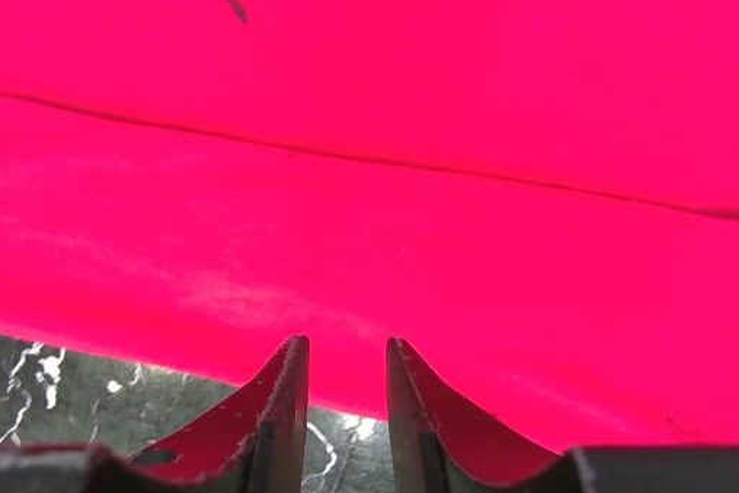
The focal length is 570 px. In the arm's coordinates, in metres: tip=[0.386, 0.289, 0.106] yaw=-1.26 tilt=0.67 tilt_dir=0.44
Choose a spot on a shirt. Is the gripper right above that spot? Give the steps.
Shirt: at (390, 67)
Spot straight below the gripper: (370, 278)
Gap right in the image ≈ 0.008 m
Gap up in the image ≈ 0.083 m
Image right, in the arm's axes = (cos(yaw), sin(yaw)) = (cos(-1.26), sin(-1.26)) = (0.306, -0.952)
Image up, in the arm's axes = (-sin(yaw), cos(yaw)) = (0.952, 0.306)
Move = gap right · image right + gap up · image up = 0.008 · (0.306, -0.952) + 0.083 · (0.952, 0.306) = (0.081, 0.018) m
New position = tip + move = (0.386, 0.289) + (0.081, 0.018) = (0.467, 0.307) m
Length of the move = √(0.081² + 0.018²) = 0.083 m
Lined up (within 0.02 m)? 0.083 ≥ 0.02, so no
